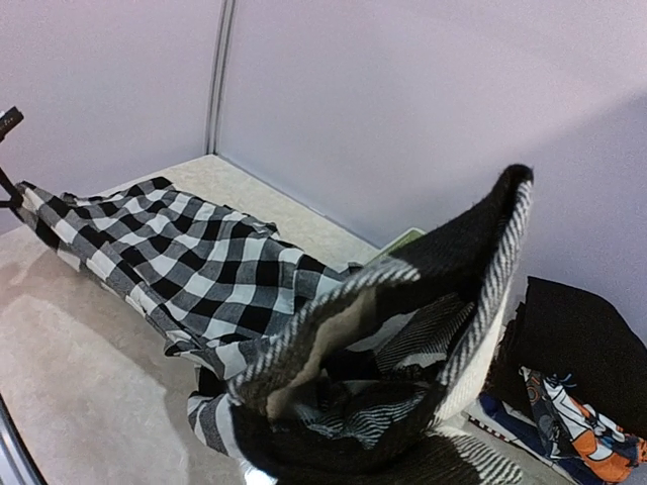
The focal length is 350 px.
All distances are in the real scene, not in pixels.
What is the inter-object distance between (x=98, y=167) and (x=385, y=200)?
2.164 feet

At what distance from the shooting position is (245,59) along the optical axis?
761mm

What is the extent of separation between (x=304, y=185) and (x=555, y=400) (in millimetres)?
672

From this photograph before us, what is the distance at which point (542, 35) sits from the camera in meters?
0.405

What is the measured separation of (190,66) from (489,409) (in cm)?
94.6

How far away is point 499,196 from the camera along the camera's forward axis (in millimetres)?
70

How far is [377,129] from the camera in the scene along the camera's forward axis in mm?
648

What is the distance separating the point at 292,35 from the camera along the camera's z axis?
2.177 feet

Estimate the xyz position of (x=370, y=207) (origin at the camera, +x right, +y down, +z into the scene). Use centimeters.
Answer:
(9.6, -7.1, 72.7)

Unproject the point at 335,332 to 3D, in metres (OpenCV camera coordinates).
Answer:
(0.002, 0.022, 0.080)

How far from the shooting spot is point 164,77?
0.702 meters

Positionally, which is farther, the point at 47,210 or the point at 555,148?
the point at 555,148

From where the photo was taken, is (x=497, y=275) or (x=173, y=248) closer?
(x=497, y=275)

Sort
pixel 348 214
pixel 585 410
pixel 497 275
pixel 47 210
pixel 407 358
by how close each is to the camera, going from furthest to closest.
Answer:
pixel 348 214
pixel 47 210
pixel 585 410
pixel 407 358
pixel 497 275

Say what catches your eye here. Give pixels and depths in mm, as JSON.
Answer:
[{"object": "black cloth", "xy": [576, 327], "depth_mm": 373}]

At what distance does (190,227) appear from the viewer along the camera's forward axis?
2.040ft

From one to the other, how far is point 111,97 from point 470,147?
74.4 cm

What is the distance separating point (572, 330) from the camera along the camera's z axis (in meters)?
0.367
